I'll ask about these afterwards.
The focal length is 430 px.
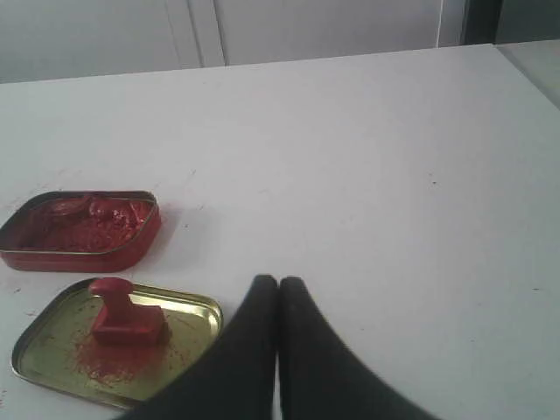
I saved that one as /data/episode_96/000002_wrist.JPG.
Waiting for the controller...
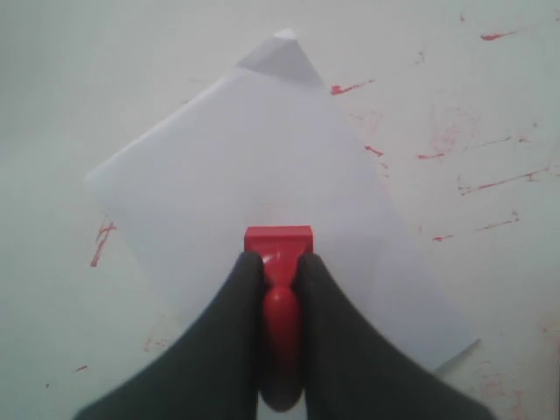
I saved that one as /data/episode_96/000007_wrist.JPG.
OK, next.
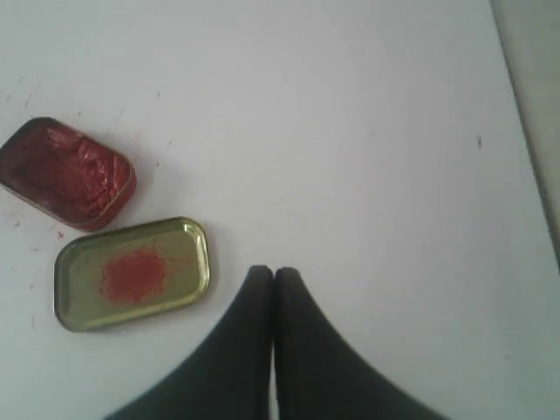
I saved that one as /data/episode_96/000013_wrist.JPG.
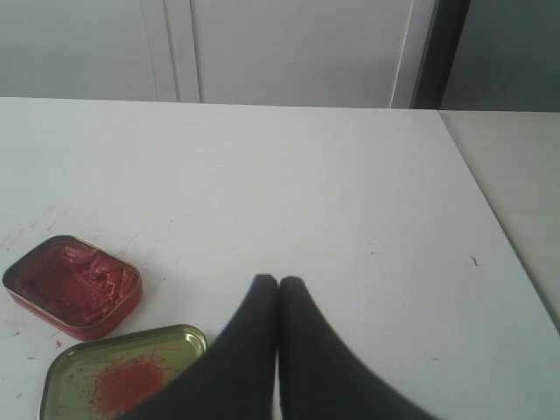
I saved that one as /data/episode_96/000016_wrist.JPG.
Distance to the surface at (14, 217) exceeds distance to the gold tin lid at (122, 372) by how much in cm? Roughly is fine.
15 centimetres

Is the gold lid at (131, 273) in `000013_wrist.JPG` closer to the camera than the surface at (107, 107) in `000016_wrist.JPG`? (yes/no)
yes

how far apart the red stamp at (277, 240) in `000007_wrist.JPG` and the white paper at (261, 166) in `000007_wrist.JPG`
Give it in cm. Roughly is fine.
6 centimetres

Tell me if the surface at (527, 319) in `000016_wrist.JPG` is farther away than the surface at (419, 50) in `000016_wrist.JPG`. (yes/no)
no

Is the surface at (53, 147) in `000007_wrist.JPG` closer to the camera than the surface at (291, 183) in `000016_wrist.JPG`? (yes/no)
yes

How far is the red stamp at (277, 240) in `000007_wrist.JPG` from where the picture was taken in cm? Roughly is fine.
12 centimetres

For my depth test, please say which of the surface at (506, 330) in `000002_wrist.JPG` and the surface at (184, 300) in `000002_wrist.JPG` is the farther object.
the surface at (184, 300) in `000002_wrist.JPG`

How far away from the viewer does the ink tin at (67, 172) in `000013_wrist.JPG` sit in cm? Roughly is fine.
43 centimetres

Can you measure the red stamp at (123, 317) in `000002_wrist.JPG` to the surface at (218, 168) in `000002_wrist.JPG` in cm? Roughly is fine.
19 centimetres

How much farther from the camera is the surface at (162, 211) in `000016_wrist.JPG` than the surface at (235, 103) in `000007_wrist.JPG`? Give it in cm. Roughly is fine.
36 centimetres

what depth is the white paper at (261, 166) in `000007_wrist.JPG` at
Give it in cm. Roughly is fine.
18 centimetres

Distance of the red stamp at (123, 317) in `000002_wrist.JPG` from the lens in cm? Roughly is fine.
29 centimetres

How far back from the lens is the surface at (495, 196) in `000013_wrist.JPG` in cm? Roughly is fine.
44 centimetres

